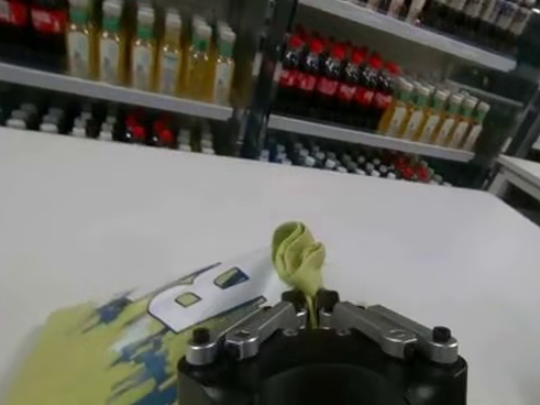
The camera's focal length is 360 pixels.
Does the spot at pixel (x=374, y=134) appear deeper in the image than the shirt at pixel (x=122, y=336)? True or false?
True.
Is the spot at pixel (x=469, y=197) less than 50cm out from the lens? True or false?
False.
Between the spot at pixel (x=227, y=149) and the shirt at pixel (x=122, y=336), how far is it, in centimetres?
Measured point to point, the shirt at pixel (x=122, y=336) and the spot at pixel (x=227, y=149) are 89.1cm apart.
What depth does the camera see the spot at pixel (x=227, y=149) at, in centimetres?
The spot at pixel (x=227, y=149) appears at a camera distance of 112.6cm.
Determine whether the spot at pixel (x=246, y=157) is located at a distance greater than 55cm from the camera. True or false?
True.
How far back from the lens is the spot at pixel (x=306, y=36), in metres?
The camera sees the spot at pixel (x=306, y=36) at a depth of 1.130m.
